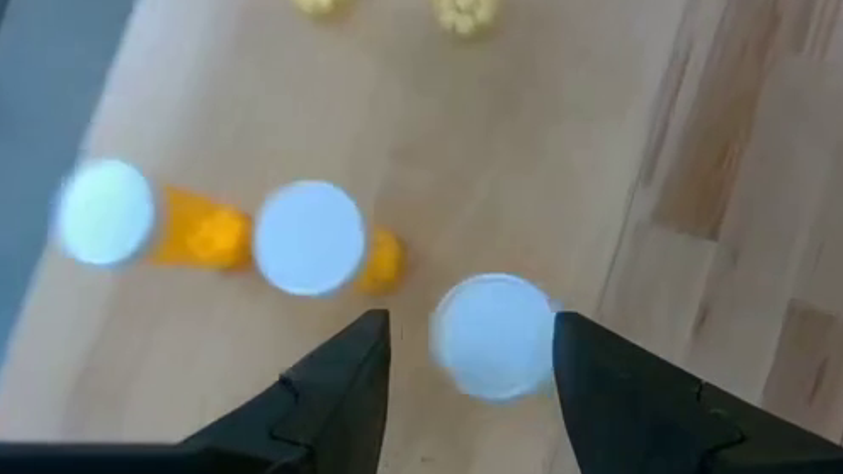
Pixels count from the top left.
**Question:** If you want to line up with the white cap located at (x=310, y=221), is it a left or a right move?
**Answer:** Left

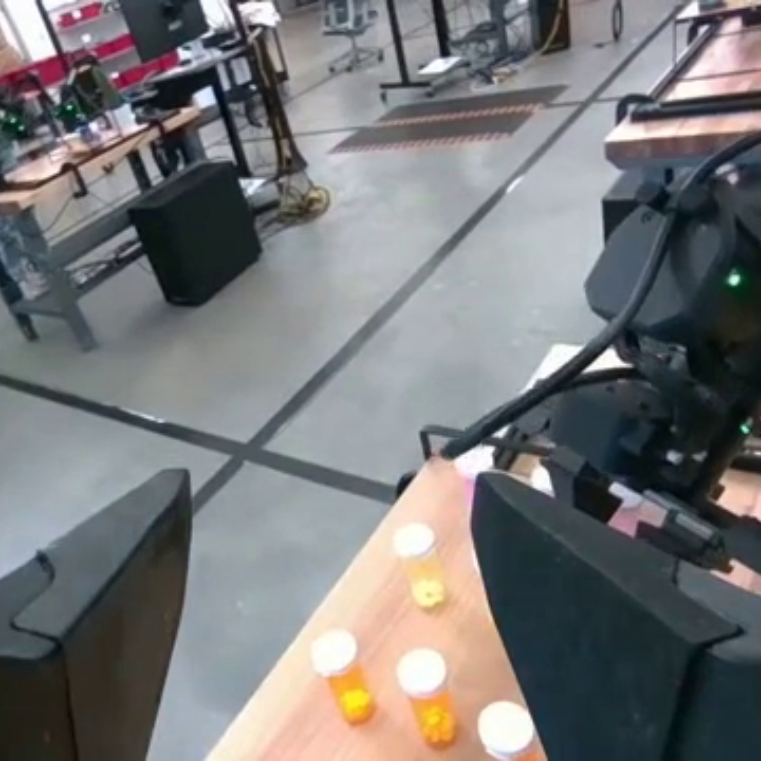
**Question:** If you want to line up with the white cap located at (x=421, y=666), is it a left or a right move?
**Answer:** Right

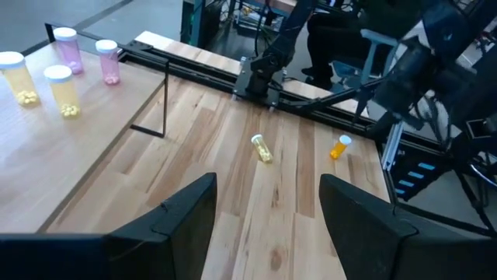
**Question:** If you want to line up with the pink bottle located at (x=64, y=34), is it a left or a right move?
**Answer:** Left

